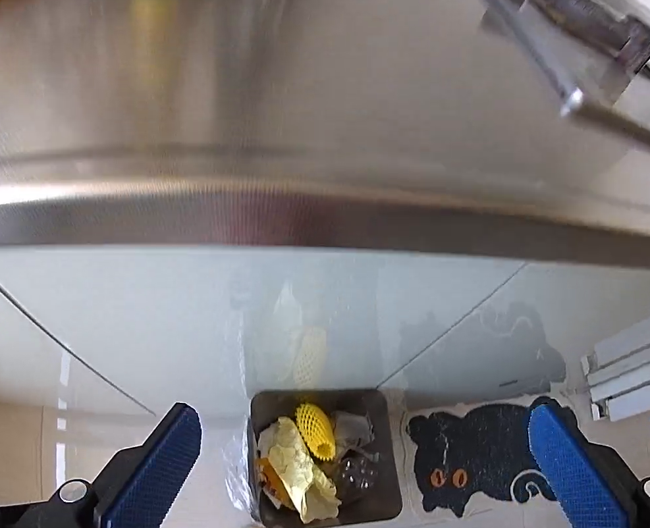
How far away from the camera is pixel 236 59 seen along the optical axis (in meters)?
0.177

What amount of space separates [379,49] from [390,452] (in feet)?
1.652

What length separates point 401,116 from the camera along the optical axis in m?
0.175

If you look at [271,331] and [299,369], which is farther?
[299,369]

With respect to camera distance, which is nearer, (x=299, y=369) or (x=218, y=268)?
(x=218, y=268)

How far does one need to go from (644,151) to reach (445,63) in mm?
175

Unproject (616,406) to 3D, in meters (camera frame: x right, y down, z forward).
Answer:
(0.823, 0.399, 0.882)

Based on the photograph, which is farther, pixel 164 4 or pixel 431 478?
pixel 431 478

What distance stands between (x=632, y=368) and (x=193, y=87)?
116.2 cm

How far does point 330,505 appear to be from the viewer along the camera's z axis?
0.503m

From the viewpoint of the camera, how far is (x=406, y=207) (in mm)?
155

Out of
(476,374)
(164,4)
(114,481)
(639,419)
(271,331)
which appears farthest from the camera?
(639,419)

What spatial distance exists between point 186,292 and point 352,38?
0.188 m

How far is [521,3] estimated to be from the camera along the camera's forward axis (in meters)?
0.302

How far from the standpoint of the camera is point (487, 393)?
82.3 centimetres

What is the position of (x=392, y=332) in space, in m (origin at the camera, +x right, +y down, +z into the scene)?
(0.061, 0.062, 0.361)

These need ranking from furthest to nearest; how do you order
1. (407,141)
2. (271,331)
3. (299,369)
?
(299,369)
(271,331)
(407,141)

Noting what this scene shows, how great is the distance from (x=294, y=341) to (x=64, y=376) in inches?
14.71

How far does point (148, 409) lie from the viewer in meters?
0.707

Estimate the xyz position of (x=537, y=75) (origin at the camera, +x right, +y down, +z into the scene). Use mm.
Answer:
(145, -137, 236)

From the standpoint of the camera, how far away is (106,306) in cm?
27.3

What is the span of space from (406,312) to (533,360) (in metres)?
0.374

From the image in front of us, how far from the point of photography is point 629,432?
3.160ft
